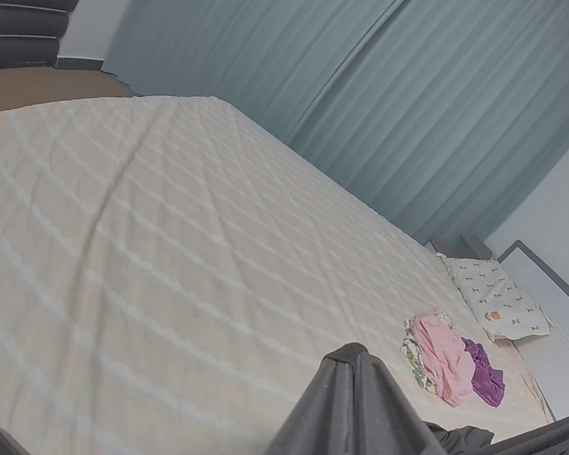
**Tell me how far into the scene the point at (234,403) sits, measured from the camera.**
It's roughly 304 millimeters from the lens.

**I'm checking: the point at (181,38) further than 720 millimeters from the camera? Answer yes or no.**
Yes.

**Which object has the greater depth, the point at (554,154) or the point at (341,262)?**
I think the point at (554,154).

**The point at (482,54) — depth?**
Looks like 1112 millimeters.

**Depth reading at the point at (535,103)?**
Somewhere near 1105 millimeters.

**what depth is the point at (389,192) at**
It's about 1655 millimeters away.

